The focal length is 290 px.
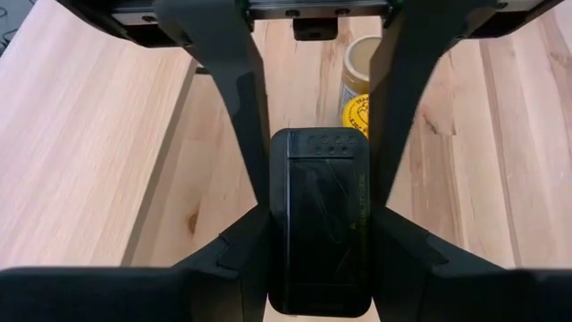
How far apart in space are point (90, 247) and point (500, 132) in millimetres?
444

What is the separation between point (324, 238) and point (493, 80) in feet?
1.40

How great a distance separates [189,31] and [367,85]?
213 millimetres

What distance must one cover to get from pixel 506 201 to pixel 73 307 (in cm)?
40.2

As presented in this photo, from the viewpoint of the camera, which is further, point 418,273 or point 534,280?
point 418,273

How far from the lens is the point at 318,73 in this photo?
0.42 meters

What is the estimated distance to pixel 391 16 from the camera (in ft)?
0.37

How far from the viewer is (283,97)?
0.41 meters

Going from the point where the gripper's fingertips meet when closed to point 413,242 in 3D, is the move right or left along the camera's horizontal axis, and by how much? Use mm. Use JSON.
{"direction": "right", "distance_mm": 20}

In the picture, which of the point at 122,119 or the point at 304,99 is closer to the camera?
the point at 122,119

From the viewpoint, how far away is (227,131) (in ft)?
1.29

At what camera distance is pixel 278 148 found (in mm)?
93

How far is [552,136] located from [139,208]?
0.46m

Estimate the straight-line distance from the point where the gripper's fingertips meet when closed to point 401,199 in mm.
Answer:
261

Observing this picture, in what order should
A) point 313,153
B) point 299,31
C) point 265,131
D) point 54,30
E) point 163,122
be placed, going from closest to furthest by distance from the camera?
point 313,153
point 265,131
point 299,31
point 163,122
point 54,30

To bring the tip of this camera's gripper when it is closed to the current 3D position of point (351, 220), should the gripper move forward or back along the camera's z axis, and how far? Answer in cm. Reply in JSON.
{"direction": "back", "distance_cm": 2.3}

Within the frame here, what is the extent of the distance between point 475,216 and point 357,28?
1.019ft

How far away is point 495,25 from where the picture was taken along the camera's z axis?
0.432ft

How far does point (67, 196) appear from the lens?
8.51 inches

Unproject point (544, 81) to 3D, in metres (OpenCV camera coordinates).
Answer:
(0.340, -0.109, 0.380)

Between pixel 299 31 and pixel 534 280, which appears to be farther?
pixel 299 31

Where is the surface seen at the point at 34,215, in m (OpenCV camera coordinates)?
(-0.189, 0.038, 0.213)

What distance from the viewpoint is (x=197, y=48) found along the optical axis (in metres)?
0.10

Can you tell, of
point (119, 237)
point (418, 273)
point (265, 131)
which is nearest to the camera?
point (418, 273)

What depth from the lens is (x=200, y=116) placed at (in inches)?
16.03

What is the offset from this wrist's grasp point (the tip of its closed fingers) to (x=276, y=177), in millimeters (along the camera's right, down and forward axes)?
(-14, -15, -18)

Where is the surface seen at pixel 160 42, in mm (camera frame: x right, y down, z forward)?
(-64, -61, 145)
